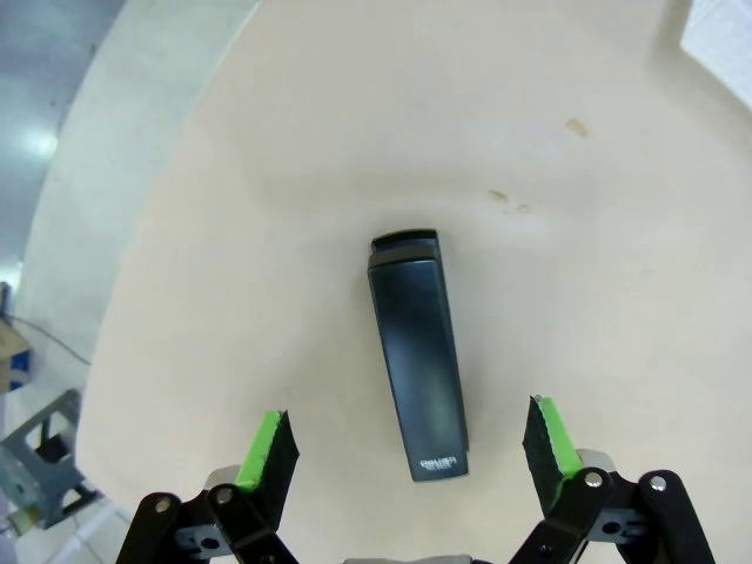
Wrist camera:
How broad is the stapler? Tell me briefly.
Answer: About 2.7 centimetres across.
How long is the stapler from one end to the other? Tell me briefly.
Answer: About 12.0 centimetres, I think.
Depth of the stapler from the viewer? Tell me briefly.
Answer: About 16.3 centimetres.
